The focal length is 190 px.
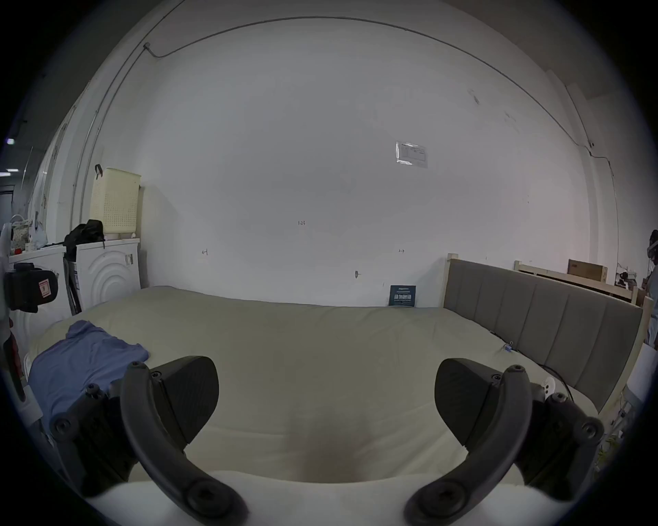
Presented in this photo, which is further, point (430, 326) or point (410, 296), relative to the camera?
point (410, 296)

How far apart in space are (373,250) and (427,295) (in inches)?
19.17

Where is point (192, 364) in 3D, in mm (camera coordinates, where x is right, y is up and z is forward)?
(-58, -43, 62)

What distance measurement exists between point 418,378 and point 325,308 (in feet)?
2.18

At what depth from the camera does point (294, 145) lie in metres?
1.03

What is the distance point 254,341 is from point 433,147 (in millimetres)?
1511

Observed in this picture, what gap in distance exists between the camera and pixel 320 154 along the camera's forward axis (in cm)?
105.0

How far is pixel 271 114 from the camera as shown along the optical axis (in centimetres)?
99.5

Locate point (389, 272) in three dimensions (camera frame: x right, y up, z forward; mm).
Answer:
(367, -55, 1150)

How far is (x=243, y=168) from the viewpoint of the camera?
1.04 metres

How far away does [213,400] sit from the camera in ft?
0.22

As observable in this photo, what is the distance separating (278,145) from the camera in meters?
1.03

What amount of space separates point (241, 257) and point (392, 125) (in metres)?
1.30

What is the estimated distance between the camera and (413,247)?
113.7 cm

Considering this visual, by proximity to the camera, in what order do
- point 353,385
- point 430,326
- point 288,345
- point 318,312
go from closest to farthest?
point 353,385
point 288,345
point 430,326
point 318,312

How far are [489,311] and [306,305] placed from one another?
37.04 inches

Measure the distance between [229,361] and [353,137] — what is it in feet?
4.24

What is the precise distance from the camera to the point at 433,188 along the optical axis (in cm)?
109.3

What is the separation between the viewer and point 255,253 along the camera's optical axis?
1.11 m

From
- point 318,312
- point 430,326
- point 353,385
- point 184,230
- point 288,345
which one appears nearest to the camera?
point 353,385

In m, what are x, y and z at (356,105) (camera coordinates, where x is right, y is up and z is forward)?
(0.181, 1.045, 1.007)

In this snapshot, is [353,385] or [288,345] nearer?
[353,385]

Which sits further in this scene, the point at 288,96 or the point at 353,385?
the point at 288,96
